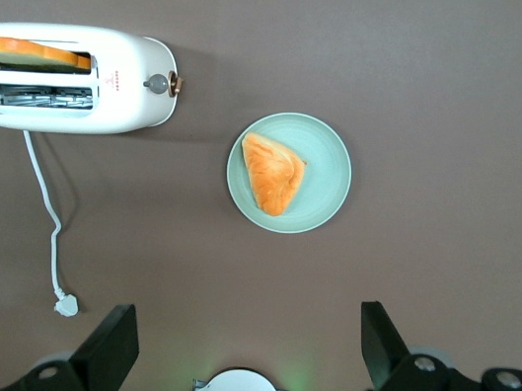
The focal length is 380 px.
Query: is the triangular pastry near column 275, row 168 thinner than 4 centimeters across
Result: No.
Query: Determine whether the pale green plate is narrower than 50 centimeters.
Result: Yes.
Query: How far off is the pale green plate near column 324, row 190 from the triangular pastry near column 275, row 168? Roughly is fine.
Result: Around 10 centimeters.
